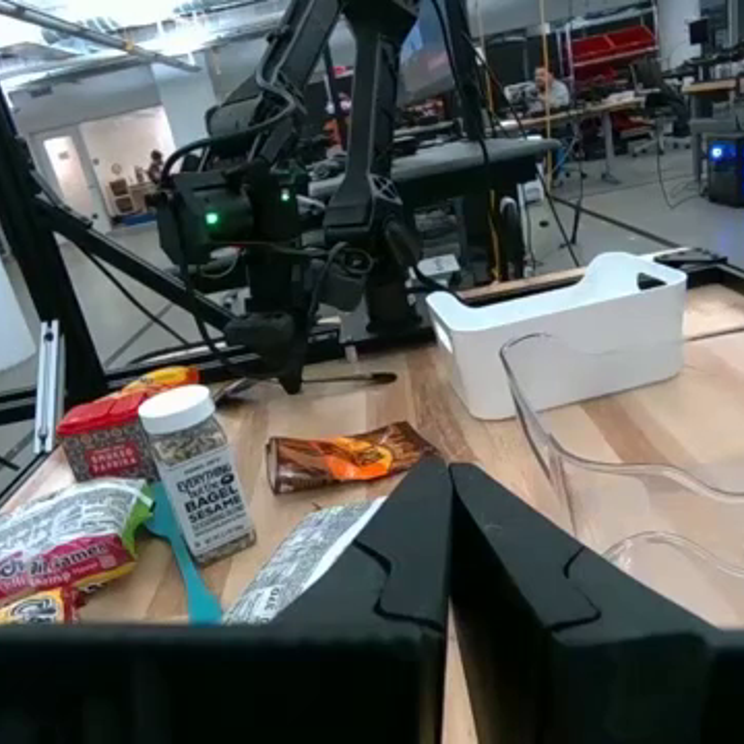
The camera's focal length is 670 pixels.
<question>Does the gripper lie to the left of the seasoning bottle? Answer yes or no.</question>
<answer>no</answer>
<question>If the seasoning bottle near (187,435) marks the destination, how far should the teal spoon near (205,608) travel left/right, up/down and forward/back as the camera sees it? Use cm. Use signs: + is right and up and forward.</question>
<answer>[-1.5, 10.0, 1.6]</answer>
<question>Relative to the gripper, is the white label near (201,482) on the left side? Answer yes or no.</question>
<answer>yes</answer>
